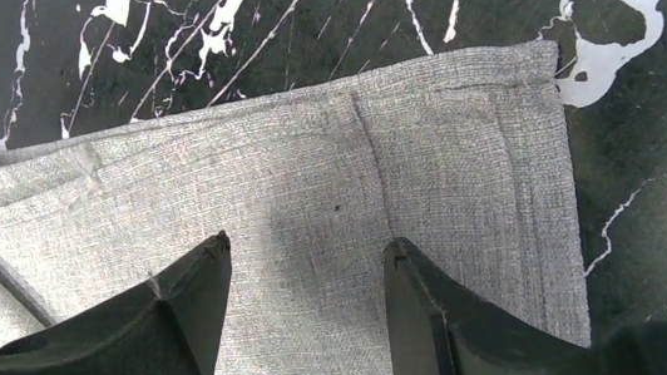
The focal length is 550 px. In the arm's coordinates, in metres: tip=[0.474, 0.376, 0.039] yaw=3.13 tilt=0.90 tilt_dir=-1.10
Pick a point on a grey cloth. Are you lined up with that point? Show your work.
Grey cloth: at (414, 152)
Spot straight below the gripper: (335, 236)
Gap right in the image ~ 0.025 m
Gap up in the image ~ 0.025 m
Image right, in the arm's axes = (cos(yaw), sin(yaw)) = (cos(3.13), sin(3.13)) = (-1.000, 0.012)
Image up, in the arm's axes = (-sin(yaw), cos(yaw)) = (-0.012, -1.000)
Move = gap right * image right + gap up * image up = 0.025 * (-1.000, 0.012) + 0.025 * (-0.012, -1.000) = (-0.025, -0.025) m
New position = tip + move = (0.474, 0.376) + (-0.025, -0.025) = (0.449, 0.351) m
Distance to move = sqrt((-0.025)**2 + (-0.025)**2) = 0.035 m
Lined up (within 0.02 m)? 0.035 >= 0.02, so no
